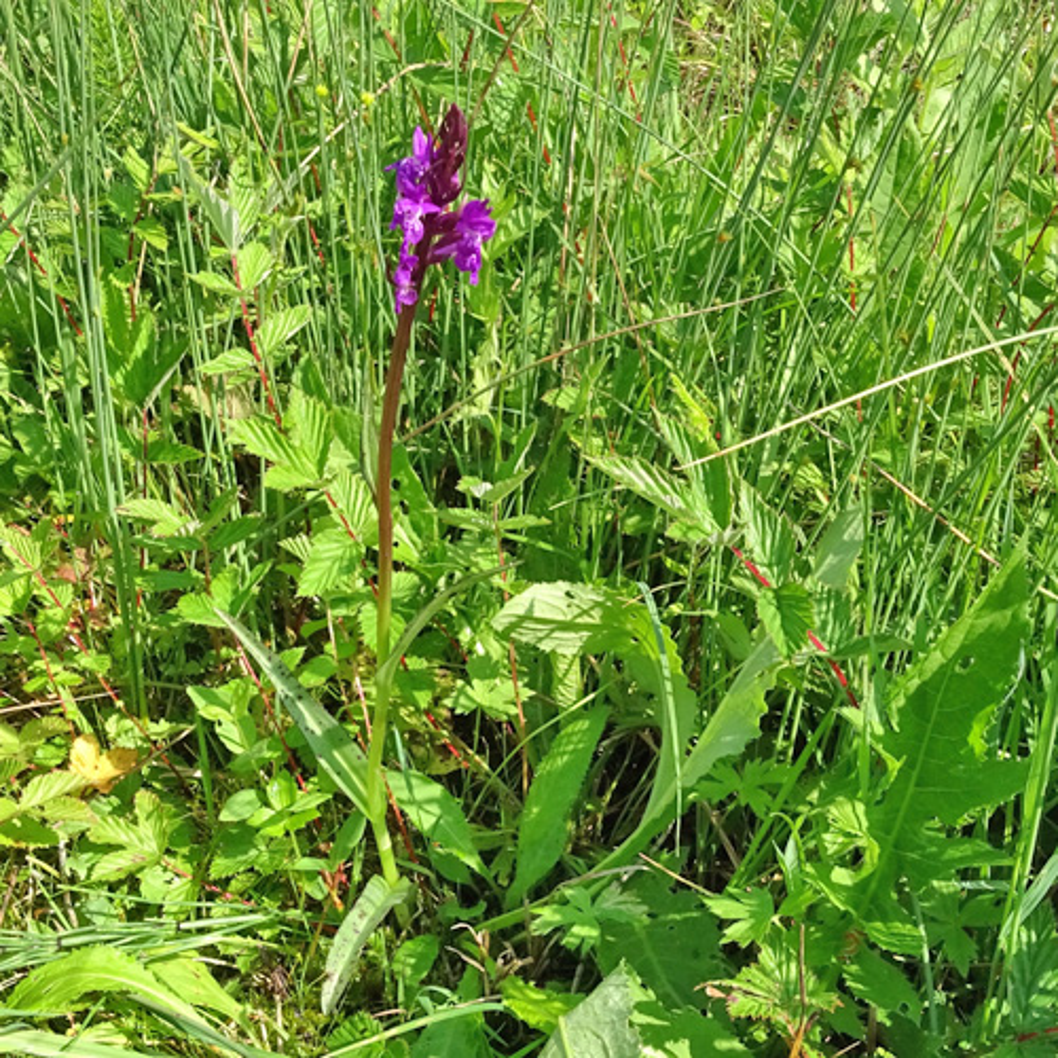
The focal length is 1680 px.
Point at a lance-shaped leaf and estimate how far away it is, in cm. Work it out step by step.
Location: (312, 720)
Opposite edges: (221, 610), (367, 813)
Span in pixels = √((367 − 221)² + (813 − 610)²) = 250 px
Actual span ≈ 8.4 cm
Depth = focal length × actual span / span in pixels = 1680 × 8.4 / 250 = 56.4 cm
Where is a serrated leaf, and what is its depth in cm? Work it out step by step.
Location: (712, 743)
Opposite edges: (612, 866), (777, 652)
Span in pixels = √((777 − 612)² + (866 − 652)²) = 270 px
Actual span ≈ 8.9 cm
Depth = focal length × actual span / span in pixels = 1680 × 8.9 / 270 = 55.4 cm
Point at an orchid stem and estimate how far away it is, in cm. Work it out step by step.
Location: (388, 602)
Opposite edges: (400, 919), (405, 305)
Span in pixels = √((405 − 400)² + (919 − 305)²) = 614 px
Actual span ≈ 19.8 cm
Depth = focal length × actual span / span in pixels = 1680 × 19.8 / 614 = 54.2 cm
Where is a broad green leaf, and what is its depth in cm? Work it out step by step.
Location: (946, 741)
Opposite edges: (879, 919), (1018, 555)
Span in pixels = √((1018 − 879)² + (919 − 555)²) = 390 px
Actual span ≈ 12.8 cm
Depth = focal length × actual span / span in pixels = 1680 × 12.8 / 390 = 55.1 cm
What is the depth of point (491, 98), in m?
0.75
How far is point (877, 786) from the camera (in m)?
0.57
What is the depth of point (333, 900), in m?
0.61
